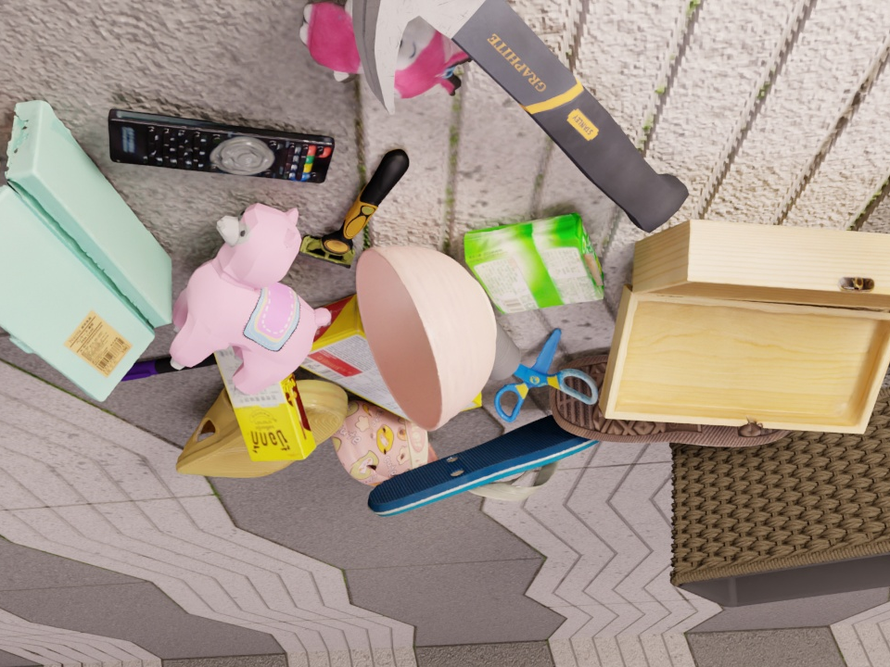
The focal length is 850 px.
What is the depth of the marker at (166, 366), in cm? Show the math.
Edges: (123, 376), (215, 359)
Actual size across the line of sight ≈ 9.3 cm
Size in pixels = √((215 - 123)² + (376 - 359)²) = 94 px
Distance from the camera = focal length · actual size / size in pixels = 850 · 9.3 / 94 = 84.1 cm
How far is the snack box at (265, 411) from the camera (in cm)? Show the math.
Edges: (230, 348), (268, 461)
Actual size across the line of sight ≈ 10.9 cm
Size in pixels = √((268 - 230)² + (461 - 348)²) = 119 px
Distance from the camera = focal length · actual size / size in pixels = 850 · 10.9 / 119 = 77.9 cm
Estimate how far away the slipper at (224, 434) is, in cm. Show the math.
Edges: (187, 441), (345, 418)
Actual size across the line of sight ≈ 16.8 cm
Size in pixels = √((345 - 187)² + (441 - 418)²) = 160 px
Distance from the camera = focal length · actual size / size in pixels = 850 · 16.8 / 160 = 89.2 cm
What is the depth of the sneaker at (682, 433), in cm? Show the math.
Edges: (572, 360), (771, 442)
Actual size across the line of sight ≈ 22.6 cm
Size in pixels = √((771 - 572)² + (442 - 360)²) = 215 px
Distance from the camera = focal length · actual size / size in pixels = 850 · 22.6 / 215 = 89.3 cm
